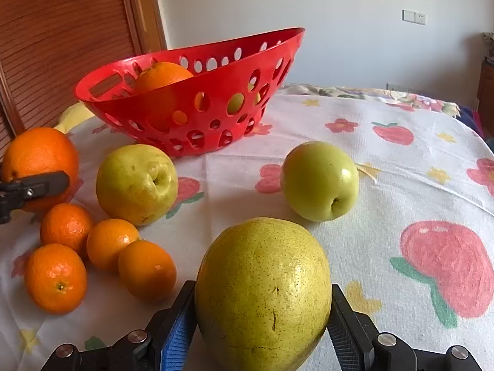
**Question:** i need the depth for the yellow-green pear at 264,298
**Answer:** About 83 mm

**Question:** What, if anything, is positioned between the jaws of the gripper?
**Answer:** A large, rounded yellow-green fruit is between the gripper's jaws.

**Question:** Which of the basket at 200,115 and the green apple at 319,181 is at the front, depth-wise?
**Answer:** The green apple

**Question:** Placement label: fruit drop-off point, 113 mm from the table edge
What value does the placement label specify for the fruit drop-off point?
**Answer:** 113 mm

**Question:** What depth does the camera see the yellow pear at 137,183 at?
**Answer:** About 148 mm

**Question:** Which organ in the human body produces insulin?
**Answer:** The pancreas

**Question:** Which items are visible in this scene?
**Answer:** Red basket, orange and yellow-green fruits, patterned tablecloth, gripper

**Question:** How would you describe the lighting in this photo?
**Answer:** The scene is lit by soft, fairly even indoor light.

